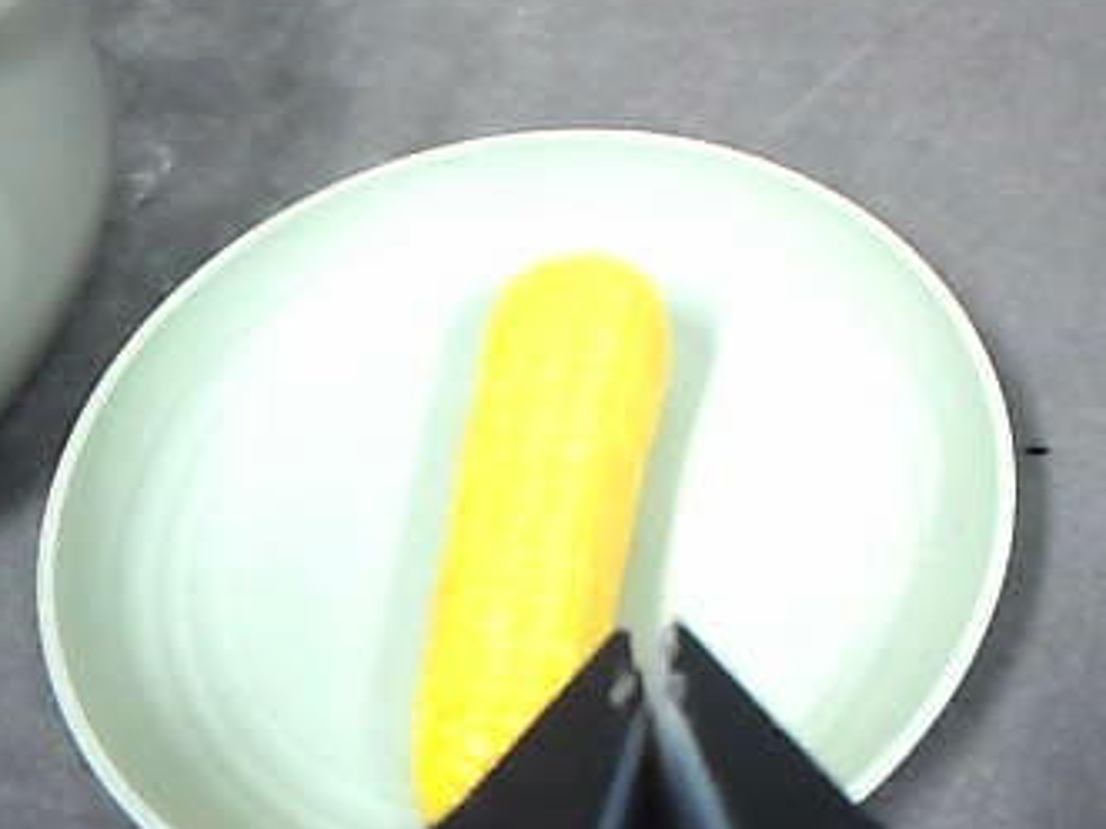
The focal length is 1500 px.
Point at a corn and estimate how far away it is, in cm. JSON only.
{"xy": [576, 339], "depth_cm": 31.3}
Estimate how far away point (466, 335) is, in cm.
36.3
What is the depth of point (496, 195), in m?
0.374
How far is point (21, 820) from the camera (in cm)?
30.2
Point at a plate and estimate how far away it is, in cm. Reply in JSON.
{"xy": [258, 466], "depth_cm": 34.4}
